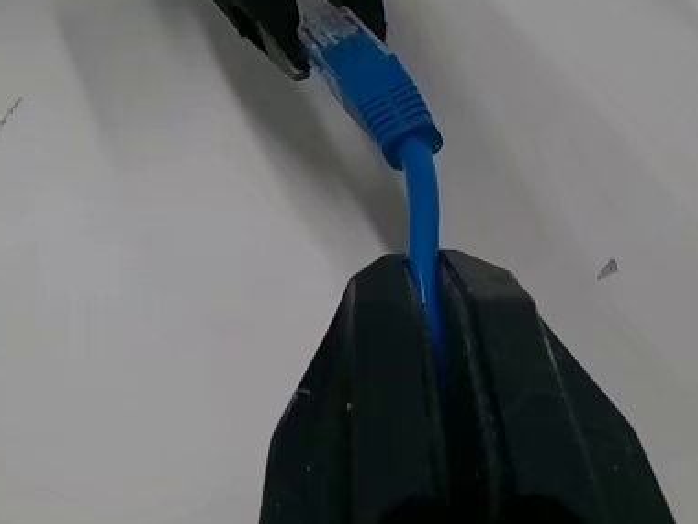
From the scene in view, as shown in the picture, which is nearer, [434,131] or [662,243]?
[434,131]

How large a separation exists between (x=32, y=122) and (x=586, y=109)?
15.2 cm

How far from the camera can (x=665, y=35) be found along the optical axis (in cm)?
21.1

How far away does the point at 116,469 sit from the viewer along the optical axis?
15.0cm

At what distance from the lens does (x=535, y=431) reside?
2.51 inches

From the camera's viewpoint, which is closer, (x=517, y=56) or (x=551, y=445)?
(x=551, y=445)

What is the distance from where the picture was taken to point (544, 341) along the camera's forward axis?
7.4 cm

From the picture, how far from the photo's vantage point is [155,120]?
195 millimetres

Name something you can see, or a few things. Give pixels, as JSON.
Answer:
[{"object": "blue ethernet cable", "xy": [406, 168]}]

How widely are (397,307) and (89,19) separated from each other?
176mm

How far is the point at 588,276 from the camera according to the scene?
171 mm

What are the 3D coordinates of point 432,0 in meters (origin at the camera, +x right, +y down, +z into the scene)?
(0.026, -0.081, 0.219)

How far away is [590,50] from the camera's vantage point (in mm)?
208

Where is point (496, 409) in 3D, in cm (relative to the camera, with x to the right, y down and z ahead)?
(1.3, 1.3, 6.6)

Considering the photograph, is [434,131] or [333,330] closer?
[333,330]

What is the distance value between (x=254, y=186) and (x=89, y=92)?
2.28 inches

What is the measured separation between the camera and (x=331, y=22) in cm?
14.4

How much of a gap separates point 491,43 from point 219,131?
0.084m
